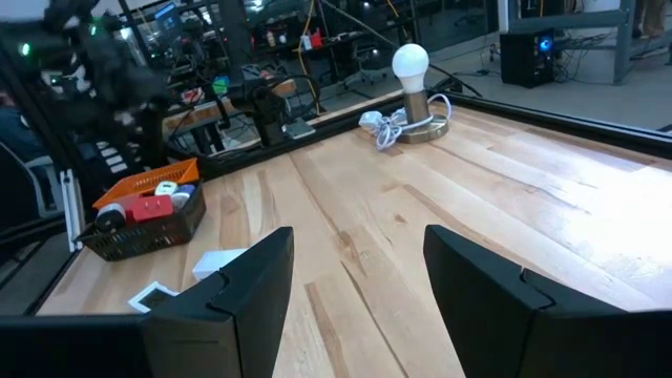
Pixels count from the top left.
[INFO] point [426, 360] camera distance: 235 millimetres.
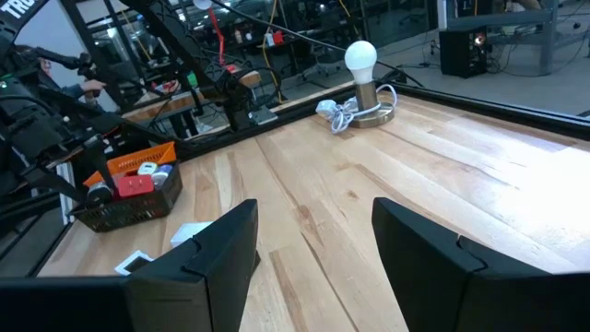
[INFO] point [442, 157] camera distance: 416 millimetres.
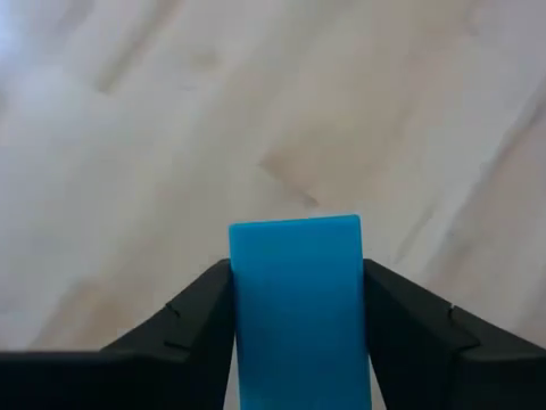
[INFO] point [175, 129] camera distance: 183 millimetres.
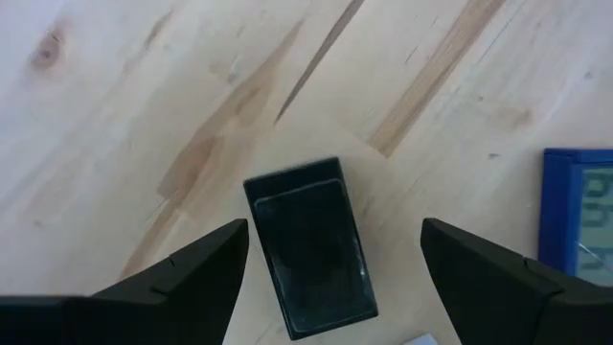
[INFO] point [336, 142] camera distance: 122 millimetres.
